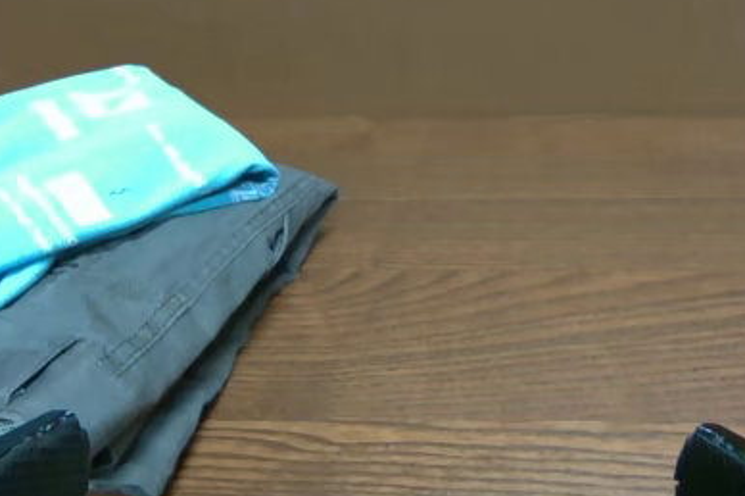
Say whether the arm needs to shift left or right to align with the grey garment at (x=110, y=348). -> left
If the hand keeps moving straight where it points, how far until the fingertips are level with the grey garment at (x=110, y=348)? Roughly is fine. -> 13 cm
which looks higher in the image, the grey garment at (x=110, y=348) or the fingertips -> the grey garment at (x=110, y=348)
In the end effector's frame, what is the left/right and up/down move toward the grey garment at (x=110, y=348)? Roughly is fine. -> 11 cm to the left / 8 cm down
